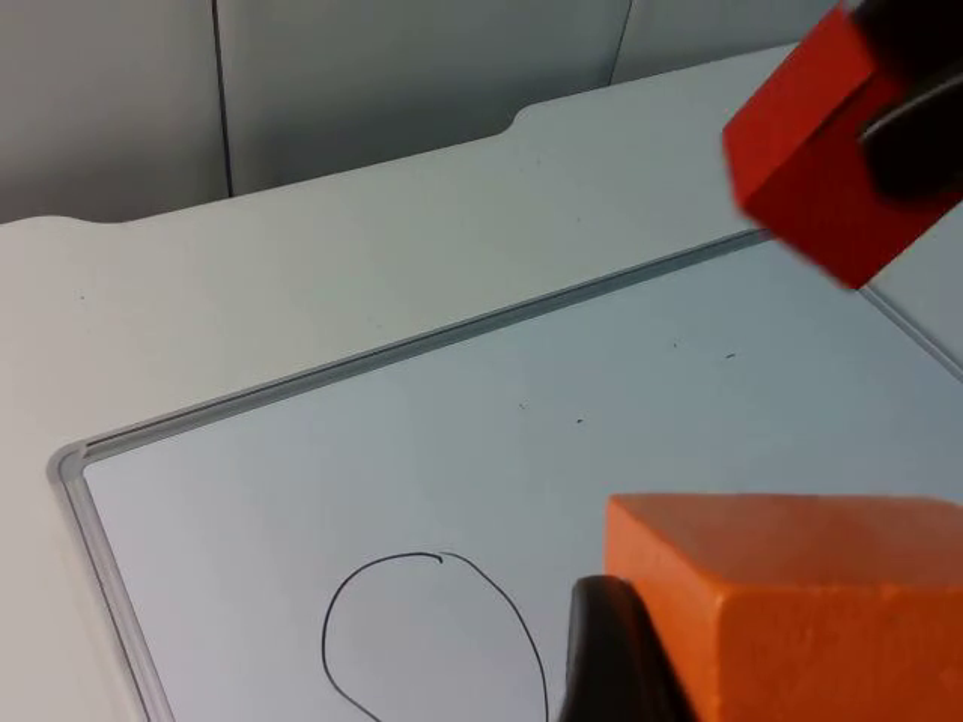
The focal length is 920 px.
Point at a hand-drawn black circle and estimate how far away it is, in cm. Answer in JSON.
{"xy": [339, 640], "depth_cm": 47.1}
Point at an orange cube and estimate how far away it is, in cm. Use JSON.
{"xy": [798, 578], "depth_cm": 9.3}
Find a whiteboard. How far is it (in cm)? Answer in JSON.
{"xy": [632, 453], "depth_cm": 57.8}
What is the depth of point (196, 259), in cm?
65.8
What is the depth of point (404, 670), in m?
0.465
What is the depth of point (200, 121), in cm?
72.9
